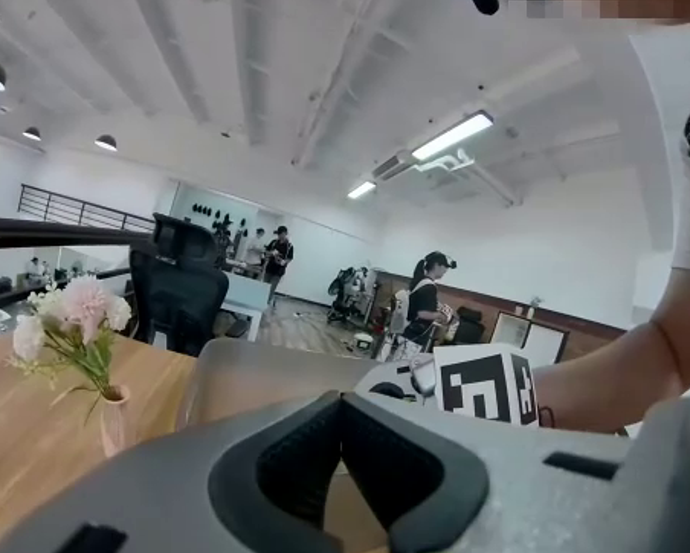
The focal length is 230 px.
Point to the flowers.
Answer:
(72,330)

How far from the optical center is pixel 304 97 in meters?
3.113

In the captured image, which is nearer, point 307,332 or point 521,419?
point 521,419

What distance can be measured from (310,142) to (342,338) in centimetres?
369.1

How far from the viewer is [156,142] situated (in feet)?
13.641

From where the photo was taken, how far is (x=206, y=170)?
4737 millimetres

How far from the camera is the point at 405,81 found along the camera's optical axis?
2241 millimetres

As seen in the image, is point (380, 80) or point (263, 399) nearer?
point (263, 399)

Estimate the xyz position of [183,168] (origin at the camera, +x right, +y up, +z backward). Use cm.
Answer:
(-383.9, 263.1, -455.6)

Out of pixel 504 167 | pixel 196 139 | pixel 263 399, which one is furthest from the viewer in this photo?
pixel 196 139

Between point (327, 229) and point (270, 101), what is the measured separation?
2931mm

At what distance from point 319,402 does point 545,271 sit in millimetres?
3268

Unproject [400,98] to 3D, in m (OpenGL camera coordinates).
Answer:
(0.741, 2.306, -2.546)

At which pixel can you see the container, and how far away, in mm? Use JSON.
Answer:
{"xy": [255, 378], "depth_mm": 356}

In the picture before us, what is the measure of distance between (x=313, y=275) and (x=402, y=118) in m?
3.658

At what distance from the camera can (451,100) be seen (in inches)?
88.65

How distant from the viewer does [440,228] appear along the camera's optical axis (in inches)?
167.07

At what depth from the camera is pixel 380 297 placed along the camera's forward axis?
5319 millimetres

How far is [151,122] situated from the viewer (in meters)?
3.992
